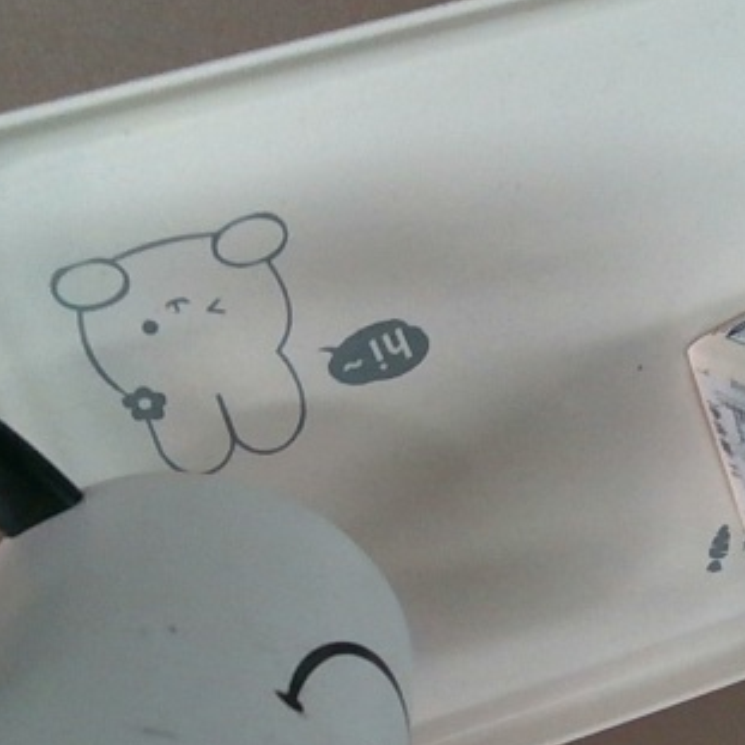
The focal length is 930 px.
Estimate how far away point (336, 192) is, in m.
0.235
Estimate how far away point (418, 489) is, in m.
0.271
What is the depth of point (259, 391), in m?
0.249
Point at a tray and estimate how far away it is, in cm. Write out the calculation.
Location: (595, 274)
Opposite edges: (448, 6), (625, 720)
Size in the image = sqrt((625 - 448)^2 + (720 - 6)^2) = 736 px
Actual size: about 22.2 cm
Depth = focal length * actual size / size in the image = 930 * 22.2 / 736 = 28.1 cm
